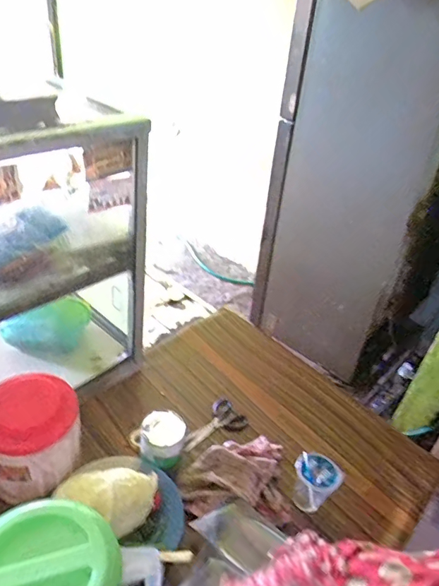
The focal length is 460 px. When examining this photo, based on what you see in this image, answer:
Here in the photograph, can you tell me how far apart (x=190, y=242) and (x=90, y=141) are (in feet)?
7.01

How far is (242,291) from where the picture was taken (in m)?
2.49

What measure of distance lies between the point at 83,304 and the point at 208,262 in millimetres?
1823

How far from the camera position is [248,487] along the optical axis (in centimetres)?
77.2

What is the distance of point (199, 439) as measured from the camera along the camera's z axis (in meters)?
0.89

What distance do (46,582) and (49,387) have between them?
325mm

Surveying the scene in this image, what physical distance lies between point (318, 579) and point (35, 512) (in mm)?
305

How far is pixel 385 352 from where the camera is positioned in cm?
193.8

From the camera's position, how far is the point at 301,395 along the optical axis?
1.00 m

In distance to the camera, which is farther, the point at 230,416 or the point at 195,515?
the point at 230,416

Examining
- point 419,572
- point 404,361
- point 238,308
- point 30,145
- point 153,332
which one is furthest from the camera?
point 238,308

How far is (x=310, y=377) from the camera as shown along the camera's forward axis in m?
1.06

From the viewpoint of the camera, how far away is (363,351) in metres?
1.99

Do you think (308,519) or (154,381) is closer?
(308,519)

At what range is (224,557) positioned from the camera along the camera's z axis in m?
0.69

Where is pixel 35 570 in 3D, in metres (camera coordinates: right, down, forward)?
(-0.179, 0.270, 0.443)

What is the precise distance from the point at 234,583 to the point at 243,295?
6.972 feet

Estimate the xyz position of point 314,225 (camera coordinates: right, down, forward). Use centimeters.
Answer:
(33.2, -23.6, 159.3)

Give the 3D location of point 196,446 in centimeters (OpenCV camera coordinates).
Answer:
(-4.4, 29.5, 87.5)

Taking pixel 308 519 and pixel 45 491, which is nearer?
pixel 45 491

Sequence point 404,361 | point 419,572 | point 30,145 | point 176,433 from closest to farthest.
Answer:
point 419,572
point 30,145
point 176,433
point 404,361

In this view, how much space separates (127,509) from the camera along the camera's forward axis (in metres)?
0.67

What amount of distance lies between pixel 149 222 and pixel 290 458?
2.10 m
